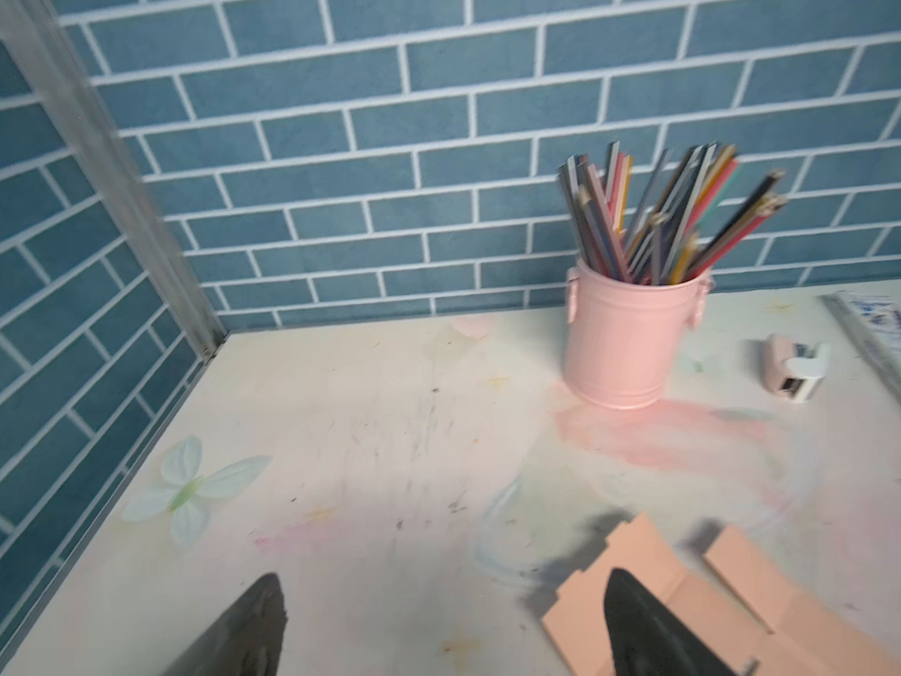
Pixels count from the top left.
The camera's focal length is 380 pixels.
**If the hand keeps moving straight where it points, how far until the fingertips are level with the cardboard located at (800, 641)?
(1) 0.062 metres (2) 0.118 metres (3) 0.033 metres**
(1)

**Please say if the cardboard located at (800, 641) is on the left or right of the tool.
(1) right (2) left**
(1)

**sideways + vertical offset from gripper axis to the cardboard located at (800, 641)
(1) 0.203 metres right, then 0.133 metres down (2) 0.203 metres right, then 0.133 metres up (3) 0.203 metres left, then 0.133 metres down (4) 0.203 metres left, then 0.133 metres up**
(1)

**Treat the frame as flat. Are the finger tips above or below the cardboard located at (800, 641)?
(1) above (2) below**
(1)

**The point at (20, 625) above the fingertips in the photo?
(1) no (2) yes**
(1)

